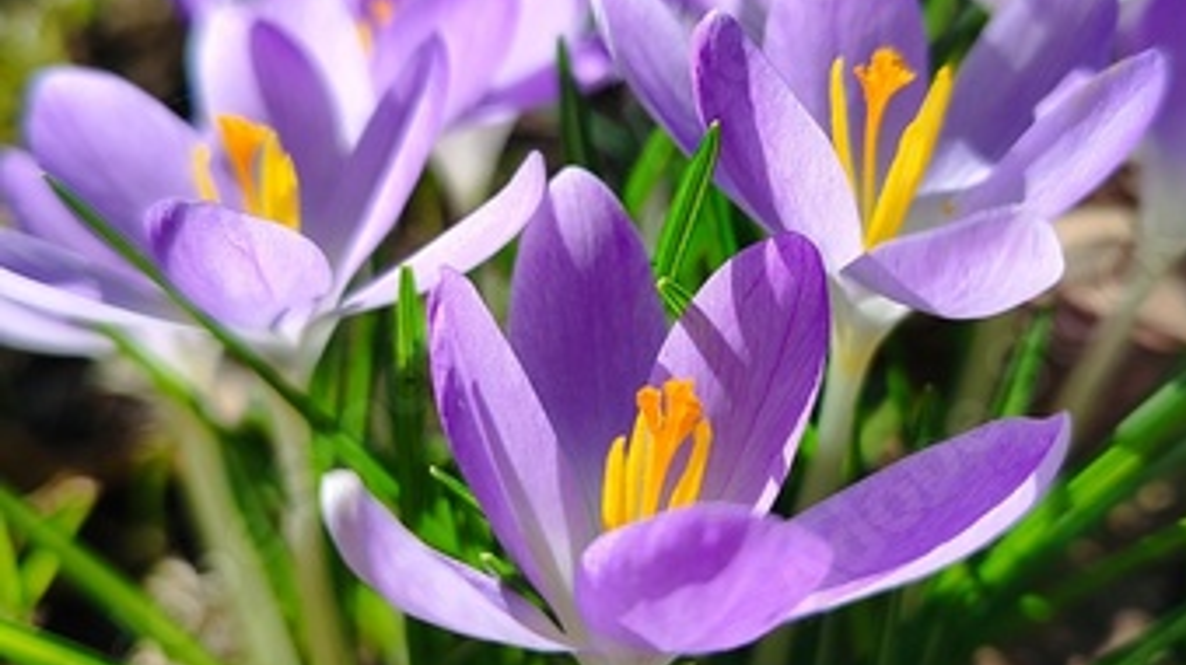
Operator: Which is nearer to us in this shot, the crocus petal located at (x=505, y=442) or the flower stem located at (x=330, y=652)?
Robot: the crocus petal
Operator: Roughly how long would you say the yellow stigma located at (x=907, y=148) is?
Robot: 0.7 in
Operator: Guess how far the yellow stigma located at (x=907, y=148) is from the lens.
Robot: 10.0 in
